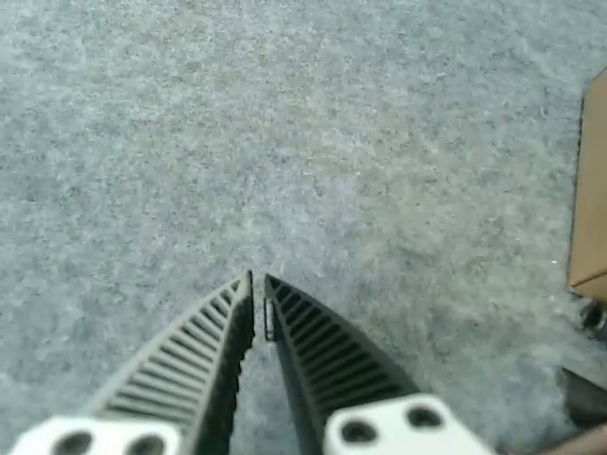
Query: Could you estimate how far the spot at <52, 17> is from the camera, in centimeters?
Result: It's roughly 25.1 cm from the lens.
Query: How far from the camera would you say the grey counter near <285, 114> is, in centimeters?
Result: 23.3 cm from the camera.
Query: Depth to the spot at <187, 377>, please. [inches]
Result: Estimated at 3.5 in.
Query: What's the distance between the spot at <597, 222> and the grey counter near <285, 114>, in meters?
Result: Approximately 0.162 m.
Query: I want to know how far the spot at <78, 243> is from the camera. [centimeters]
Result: About 18.3 cm.
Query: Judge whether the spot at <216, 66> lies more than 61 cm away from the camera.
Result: No
